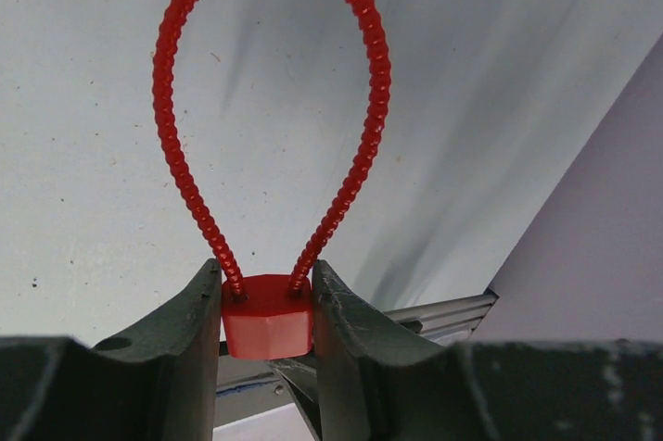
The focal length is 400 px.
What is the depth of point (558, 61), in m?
0.402
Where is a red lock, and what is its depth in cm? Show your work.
Location: (268, 316)
Opposite edges: (267, 274), (267, 359)
Size in the image = 359 - 274 = 85 px
Physical size: about 3.0 cm
Depth = focal length * physical size / size in the image = 400 * 3.0 / 85 = 14.1 cm
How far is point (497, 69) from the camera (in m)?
0.359
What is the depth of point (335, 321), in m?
0.094
